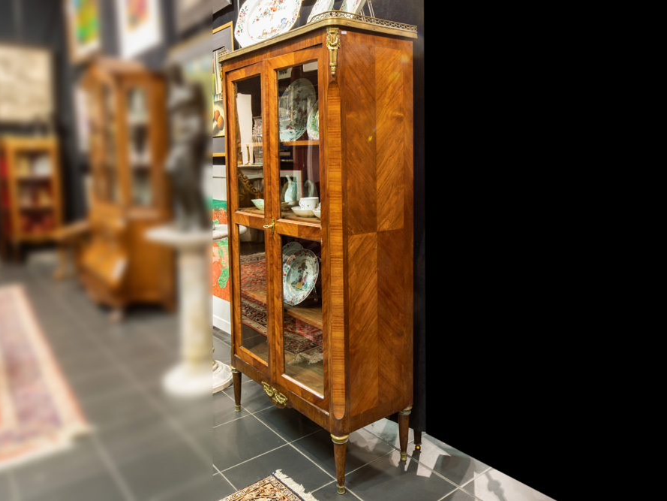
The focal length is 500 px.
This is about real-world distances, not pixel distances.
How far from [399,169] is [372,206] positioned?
0.65 ft

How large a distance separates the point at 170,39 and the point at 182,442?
31cm

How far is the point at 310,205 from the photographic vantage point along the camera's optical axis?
6.60 ft

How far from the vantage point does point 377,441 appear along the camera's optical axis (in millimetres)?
2305

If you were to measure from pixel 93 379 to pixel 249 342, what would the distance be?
7.04 feet

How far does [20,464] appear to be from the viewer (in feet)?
1.08

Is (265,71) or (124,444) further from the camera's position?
(265,71)

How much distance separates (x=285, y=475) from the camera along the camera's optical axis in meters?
2.06

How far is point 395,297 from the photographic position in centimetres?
200

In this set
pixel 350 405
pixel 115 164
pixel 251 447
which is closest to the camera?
pixel 115 164

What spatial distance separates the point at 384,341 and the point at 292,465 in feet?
2.26

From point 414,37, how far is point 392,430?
175cm

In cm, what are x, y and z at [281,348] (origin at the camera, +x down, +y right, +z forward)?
(43, -23, 219)

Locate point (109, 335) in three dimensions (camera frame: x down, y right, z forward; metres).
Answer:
(0.06, -0.16, 0.35)

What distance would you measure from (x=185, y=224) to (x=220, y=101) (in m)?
3.01

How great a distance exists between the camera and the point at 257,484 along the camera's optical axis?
6.56 ft

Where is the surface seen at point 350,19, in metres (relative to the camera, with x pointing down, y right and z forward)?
(-0.79, 0.06, 1.72)

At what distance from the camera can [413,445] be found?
7.38 ft

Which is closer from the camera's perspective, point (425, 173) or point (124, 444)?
point (124, 444)

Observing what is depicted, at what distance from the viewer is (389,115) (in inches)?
74.2

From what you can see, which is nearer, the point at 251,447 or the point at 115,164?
the point at 115,164

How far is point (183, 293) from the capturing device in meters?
0.37

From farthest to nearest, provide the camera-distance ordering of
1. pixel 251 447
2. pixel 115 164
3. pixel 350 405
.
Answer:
pixel 251 447, pixel 350 405, pixel 115 164
